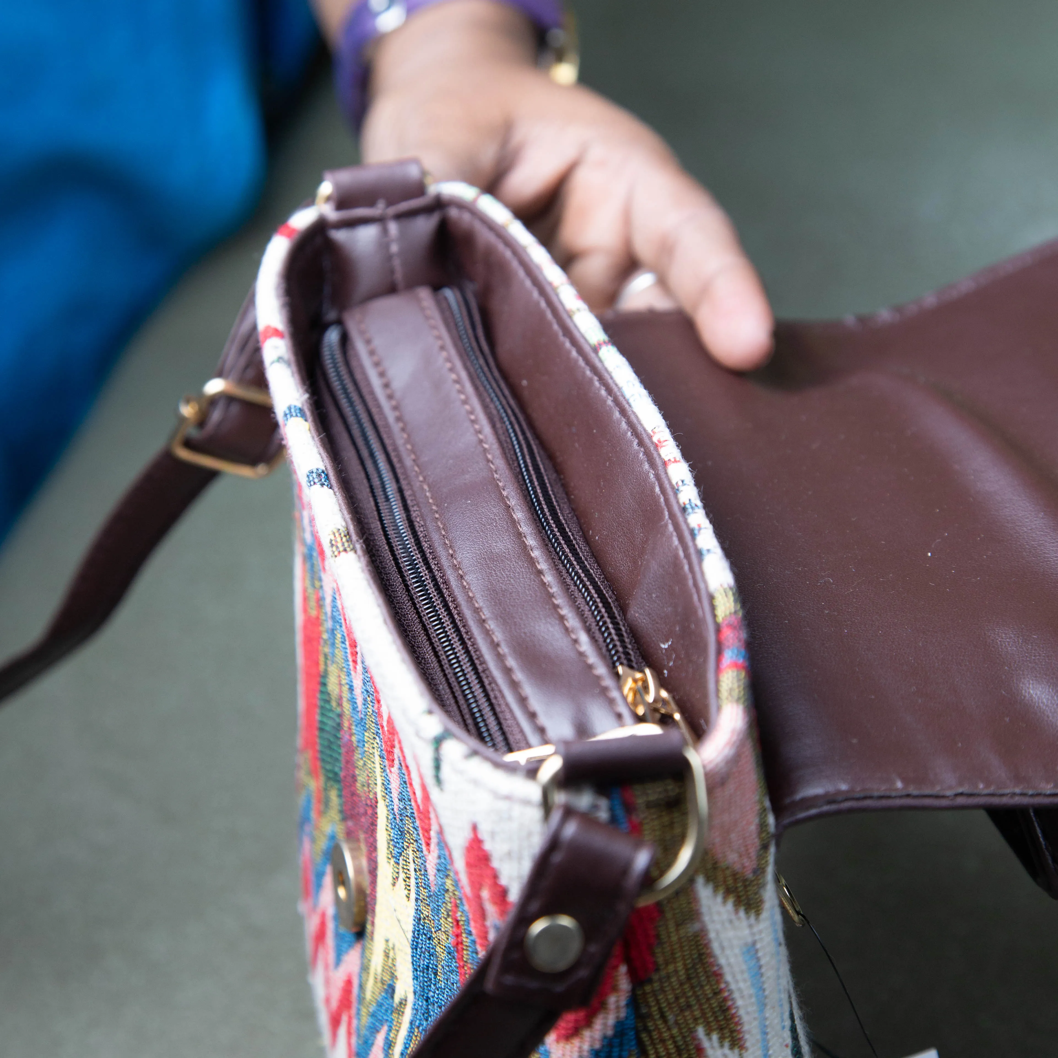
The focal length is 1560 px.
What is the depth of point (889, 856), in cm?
42.2
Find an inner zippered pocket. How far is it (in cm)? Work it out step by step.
Position in the image: (472, 526)
Edge pixels: (370, 304), (567, 735)
Size in pixels = √((567 − 370)² + (735 − 304)²) = 474 px
True size ≈ 9.8 cm
Distance = focal length × true size ÷ size in pixels = 1560 × 9.8 ÷ 474 = 32.3 cm
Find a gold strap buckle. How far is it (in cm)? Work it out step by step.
Position in the image: (691, 833)
Edge pixels: (547, 759), (704, 850)
Size in pixels = √((704 − 547)² + (850 − 759)²) = 181 px
True size ≈ 3.0 cm
Distance = focal length × true size ÷ size in pixels = 1560 × 3.0 ÷ 181 = 25.9 cm
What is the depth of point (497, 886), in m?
0.272
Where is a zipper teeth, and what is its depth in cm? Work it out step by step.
Position in the image: (405, 541)
Edge pixels: (326, 334), (491, 747)
Size in pixels = √((491 − 326)² + (747 − 334)²) = 445 px
True size ≈ 9.3 cm
Distance = focal length × true size ÷ size in pixels = 1560 × 9.3 ÷ 445 = 32.6 cm
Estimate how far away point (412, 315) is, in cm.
36.2
